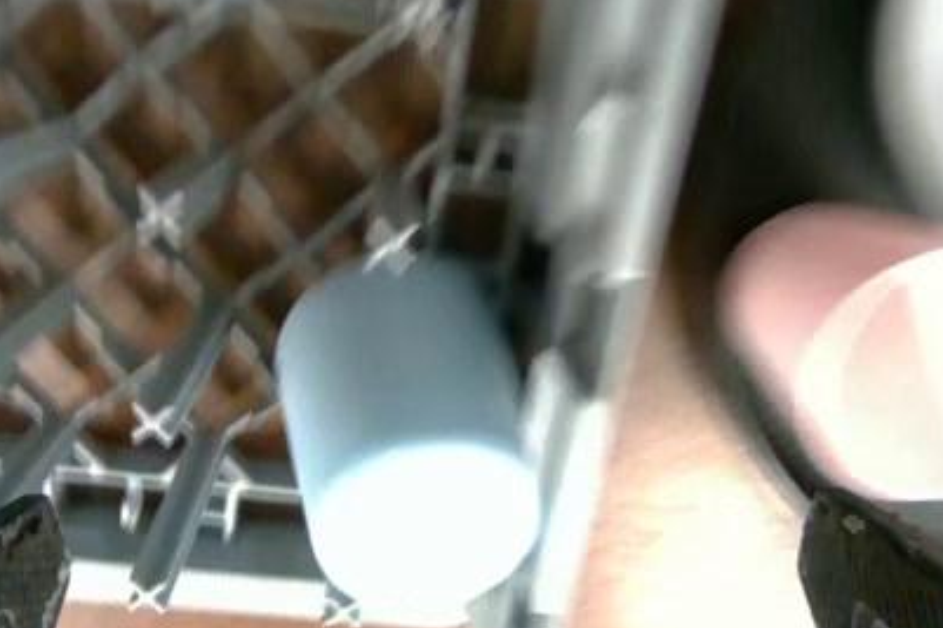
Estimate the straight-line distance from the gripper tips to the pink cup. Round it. 17 centimeters
